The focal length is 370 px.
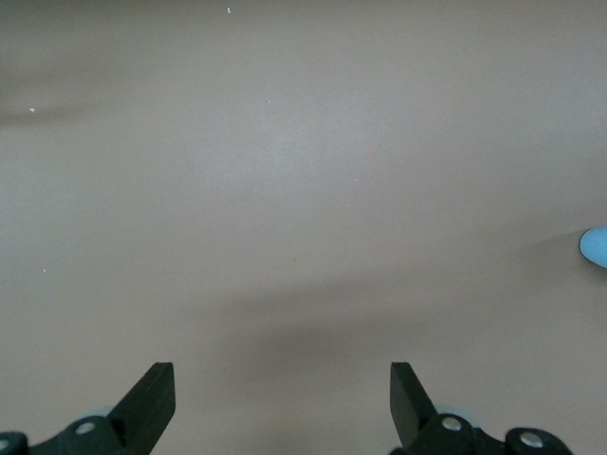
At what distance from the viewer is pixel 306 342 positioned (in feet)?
1.939

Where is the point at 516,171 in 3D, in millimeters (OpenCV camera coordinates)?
(323, -93, 561)

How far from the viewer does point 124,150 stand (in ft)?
1.820

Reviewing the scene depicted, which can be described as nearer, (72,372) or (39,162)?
(39,162)

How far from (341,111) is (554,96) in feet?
1.053

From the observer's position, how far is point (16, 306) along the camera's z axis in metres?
0.582

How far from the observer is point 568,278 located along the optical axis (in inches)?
22.87

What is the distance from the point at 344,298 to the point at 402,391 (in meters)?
0.456

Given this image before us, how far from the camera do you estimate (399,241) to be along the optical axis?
0.573 meters

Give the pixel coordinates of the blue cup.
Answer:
(596, 245)

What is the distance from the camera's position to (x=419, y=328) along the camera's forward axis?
58.9 centimetres

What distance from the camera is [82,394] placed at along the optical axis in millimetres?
600

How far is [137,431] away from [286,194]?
457 millimetres

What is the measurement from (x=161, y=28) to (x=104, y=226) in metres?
0.308

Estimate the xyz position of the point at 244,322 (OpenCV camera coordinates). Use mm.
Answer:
(-99, 146, 587)

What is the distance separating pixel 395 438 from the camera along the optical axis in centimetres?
60.9

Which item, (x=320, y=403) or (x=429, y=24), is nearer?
(x=429, y=24)
